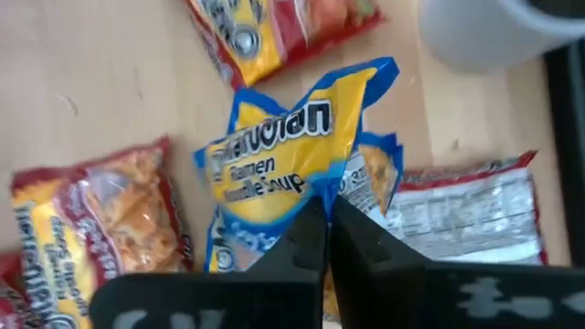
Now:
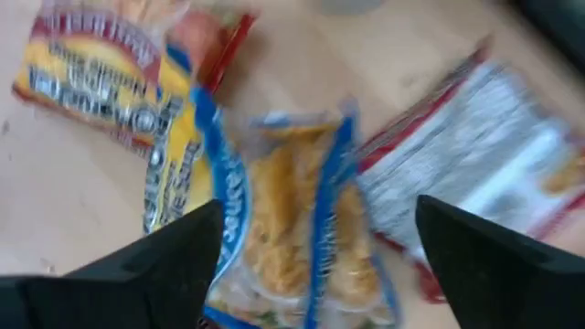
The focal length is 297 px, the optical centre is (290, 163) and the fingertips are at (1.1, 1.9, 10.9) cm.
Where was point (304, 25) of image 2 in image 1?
[412, 54]
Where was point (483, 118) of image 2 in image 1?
[498, 208]
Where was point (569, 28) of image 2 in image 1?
out of view
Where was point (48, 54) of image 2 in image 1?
out of view
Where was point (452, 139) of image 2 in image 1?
[467, 209]
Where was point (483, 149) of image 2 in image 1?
[483, 229]
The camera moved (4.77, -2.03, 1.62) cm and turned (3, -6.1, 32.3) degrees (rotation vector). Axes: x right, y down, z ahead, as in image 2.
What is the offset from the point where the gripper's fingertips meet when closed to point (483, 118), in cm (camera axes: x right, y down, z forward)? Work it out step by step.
In image 1: (498, 208)
Lens distortion: small
With the camera's turn undone = (498, 208) rotated by (-3, 6.1, -32.3) degrees = (543, 90)
Disparity in x = 543 − 483 = 60 px
Pixels from centre = 543 − 290 = 253 px
Depth = (focal length × move right − pixels from centre × move ahead) / disparity = (297 × 4.77 − 253 × 1.62) / 60 = (1416.69 − 409.86) / 60 = 1006.83 / 60 = 16.8 cm
Right of the camera ≈ 11.1 cm
Down from the camera ≈ -2.6 cm
Offset = (right, down, depth) − fingertips = (11.1, -2.6, 16.8) − (1.1, 1.9, 10.9) = (10.0, -4.5, 5.9) cm
Would closing now pinch that exact spot? no
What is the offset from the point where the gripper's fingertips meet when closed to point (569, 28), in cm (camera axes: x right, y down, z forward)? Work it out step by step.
In image 1: out of view, so can't triangulate
Depth by eye ≈ 18.3 cm
Right of the camera ≈ 17.4 cm
Down from the camera ≈ -8.4 cm
Offset = (right, down, depth) − fingertips = (17.4, -8.4, 18.3) − (1.1, 1.9, 10.9) = (16.3, -10.3, 7.4) cm
Would closing now pinch that exact spot? no
